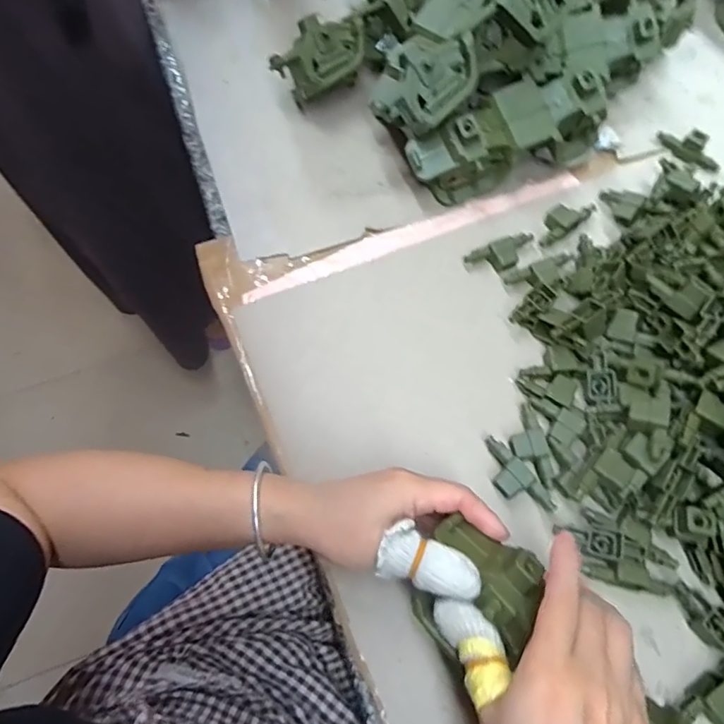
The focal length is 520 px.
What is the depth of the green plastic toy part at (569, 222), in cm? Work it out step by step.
Endpoints: (540, 246), (593, 204)
Real size ~ 6.3 cm
Apparent size = sqrt((593 - 540)**2 + (246 - 204)**2) = 68 px
Distance = focal length * real size / apparent size = 520 * 6.3 / 68 = 48.2 cm
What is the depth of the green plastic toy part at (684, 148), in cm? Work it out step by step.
Endpoints: (657, 138), (716, 163)
Real size ~ 6.4 cm
Apparent size = sqrt((716 - 657)**2 + (163 - 138)**2) = 64 px
Distance = focal length * real size / apparent size = 520 * 6.4 / 64 = 52.0 cm
